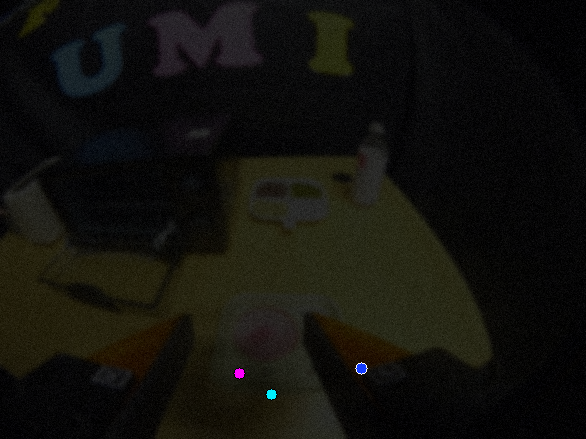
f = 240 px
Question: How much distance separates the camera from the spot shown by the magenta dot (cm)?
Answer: 21.6

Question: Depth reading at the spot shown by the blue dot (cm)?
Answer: 8.1

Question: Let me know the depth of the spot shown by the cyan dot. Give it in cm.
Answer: 19.7

